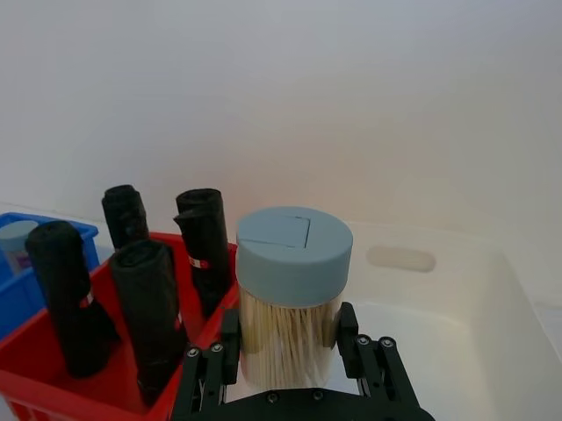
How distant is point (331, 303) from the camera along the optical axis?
0.130 m

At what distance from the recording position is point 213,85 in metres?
0.459

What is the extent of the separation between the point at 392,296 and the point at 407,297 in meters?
0.019

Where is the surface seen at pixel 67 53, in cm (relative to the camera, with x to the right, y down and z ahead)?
(-31.6, -23.4, 51.0)

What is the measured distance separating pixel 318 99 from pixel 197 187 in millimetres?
236

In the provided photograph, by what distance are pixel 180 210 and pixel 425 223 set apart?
0.306m

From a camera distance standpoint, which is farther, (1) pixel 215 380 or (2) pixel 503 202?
(2) pixel 503 202

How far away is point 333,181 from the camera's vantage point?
18.26 inches

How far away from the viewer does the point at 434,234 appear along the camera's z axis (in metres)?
0.386

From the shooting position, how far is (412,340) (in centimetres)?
38.6

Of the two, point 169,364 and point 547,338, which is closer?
point 547,338

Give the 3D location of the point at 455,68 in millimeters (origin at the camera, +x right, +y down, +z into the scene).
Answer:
(185, -150, 362)

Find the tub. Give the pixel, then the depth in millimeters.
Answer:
(295, 288), 119 millimeters

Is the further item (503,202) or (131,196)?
(503,202)

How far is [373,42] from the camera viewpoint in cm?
37.6

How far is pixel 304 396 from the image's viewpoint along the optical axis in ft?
0.349

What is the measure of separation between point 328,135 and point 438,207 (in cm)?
16.5

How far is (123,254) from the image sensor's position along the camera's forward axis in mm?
269
